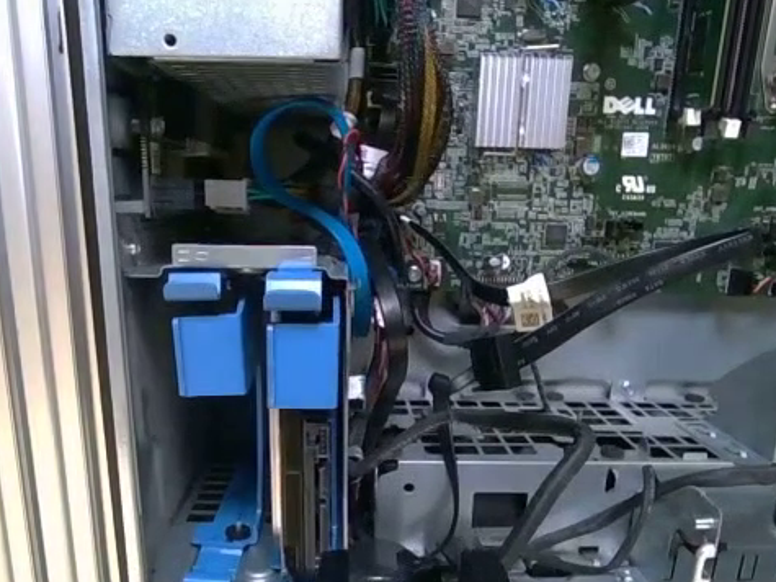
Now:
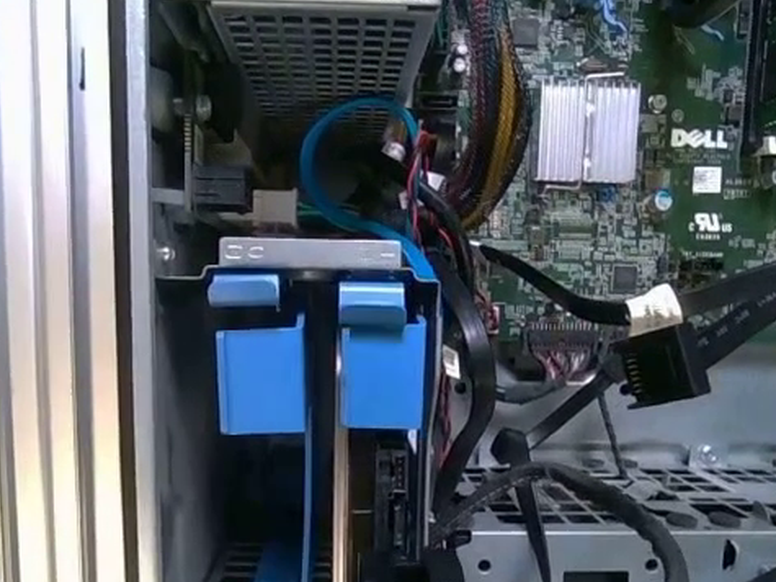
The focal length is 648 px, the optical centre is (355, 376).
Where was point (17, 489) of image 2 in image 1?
[28, 416]
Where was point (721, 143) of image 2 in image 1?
[649, 109]
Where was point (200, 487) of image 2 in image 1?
[174, 426]
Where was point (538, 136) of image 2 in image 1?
[477, 106]
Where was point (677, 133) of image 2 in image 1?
[609, 100]
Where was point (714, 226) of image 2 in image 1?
[639, 187]
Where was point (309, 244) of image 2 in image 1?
[243, 249]
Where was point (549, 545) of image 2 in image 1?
[460, 473]
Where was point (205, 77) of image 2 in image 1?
[158, 94]
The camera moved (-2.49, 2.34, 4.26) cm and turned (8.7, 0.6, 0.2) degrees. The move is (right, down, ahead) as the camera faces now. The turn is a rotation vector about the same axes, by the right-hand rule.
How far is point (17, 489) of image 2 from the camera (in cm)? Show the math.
Same point in image 1: (28, 416)
Lens distortion: small
Corrected for the turn = (28, 416) rotated by (-8.7, -0.6, -0.2) degrees = (13, 518)
Parallax in y = 518 − 489 = 29 px
Pixels from centre = 518 − 376 = 142 px
Depth = (focal length × move down − pixels from centre × move ahead) ÷ parallax = (648 × 2.34 − 142 × 4.26) ÷ 29 = (1516.32 − 604.92) ÷ 29 = 911.4 ÷ 29 = 31.4 cm
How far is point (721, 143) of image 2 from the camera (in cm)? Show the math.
Same point in image 1: (649, 109)
Lens distortion: small
Corrected for the turn = (649, 109) rotated by (-8.7, -0.6, -0.2) degrees = (626, 218)
Parallax in x = 626 − 721 = -95 px
Pixels from centre = 626 − 355 = 271 px
Depth = (focal length × move right − pixels from centre × move ahead) ÷ parallax = (648 × (-2.49) − 271 × 4.26) ÷ (-95) = (-1613.52 − 1154.46) ÷ (-95) = -2767.98 ÷ (-95) = 29.1 cm
